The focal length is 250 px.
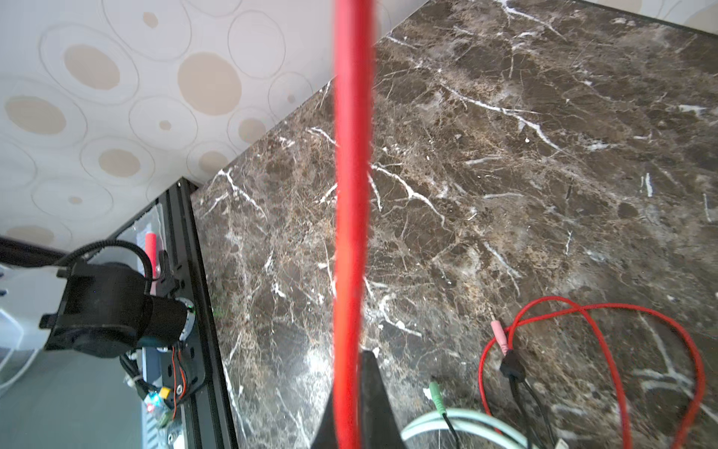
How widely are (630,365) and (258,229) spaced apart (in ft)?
1.486

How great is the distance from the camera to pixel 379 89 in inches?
17.77

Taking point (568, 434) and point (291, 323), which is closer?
point (568, 434)

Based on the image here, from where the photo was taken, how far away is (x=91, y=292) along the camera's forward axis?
267 mm

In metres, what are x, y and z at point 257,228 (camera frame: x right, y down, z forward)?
(-0.166, 0.011, 0.415)

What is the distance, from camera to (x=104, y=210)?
1.707 feet

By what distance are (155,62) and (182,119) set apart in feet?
0.305

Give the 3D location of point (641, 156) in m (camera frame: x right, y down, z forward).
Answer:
(0.299, -0.064, 0.266)

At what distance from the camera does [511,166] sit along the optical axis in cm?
30.9

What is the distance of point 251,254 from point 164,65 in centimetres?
33.5

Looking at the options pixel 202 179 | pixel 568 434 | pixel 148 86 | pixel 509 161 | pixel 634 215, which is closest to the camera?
pixel 568 434

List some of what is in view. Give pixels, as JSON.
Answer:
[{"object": "red cable", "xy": [350, 195]}]

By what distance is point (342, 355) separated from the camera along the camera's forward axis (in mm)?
77

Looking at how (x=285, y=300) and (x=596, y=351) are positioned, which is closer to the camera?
(x=596, y=351)

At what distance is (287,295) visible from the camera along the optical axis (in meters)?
0.345

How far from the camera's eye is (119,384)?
37.9cm

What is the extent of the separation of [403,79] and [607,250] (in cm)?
36.3

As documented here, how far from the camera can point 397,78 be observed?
0.446 metres
